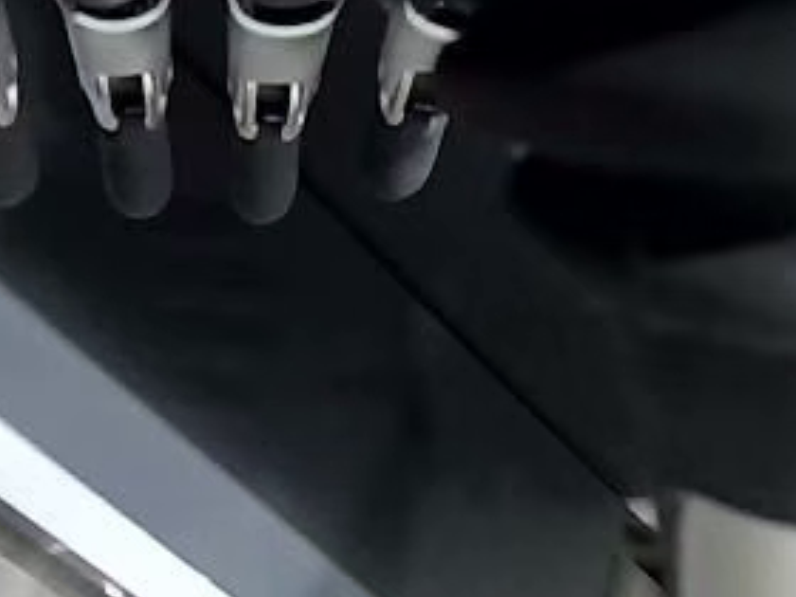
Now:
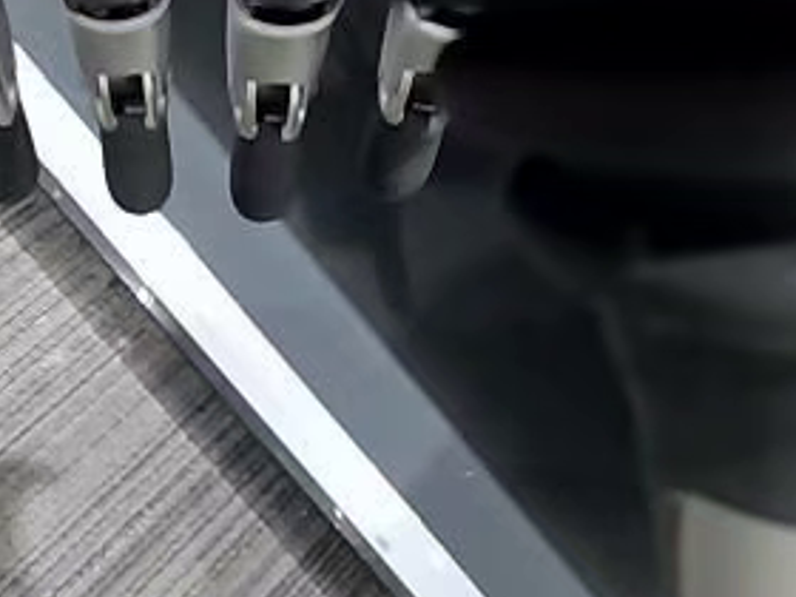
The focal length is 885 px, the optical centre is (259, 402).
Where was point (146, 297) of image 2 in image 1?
out of view
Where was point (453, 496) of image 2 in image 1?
out of view
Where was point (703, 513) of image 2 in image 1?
on the gripper
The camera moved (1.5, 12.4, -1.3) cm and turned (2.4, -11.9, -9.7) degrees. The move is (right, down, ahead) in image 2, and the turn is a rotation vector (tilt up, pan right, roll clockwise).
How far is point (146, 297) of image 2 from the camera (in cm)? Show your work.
Match in image 1: out of view, so can't triangulate
Depth ≈ 53.3 cm
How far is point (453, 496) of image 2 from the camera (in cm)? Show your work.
Match in image 1: out of view, so can't triangulate
Depth ≈ 57.9 cm
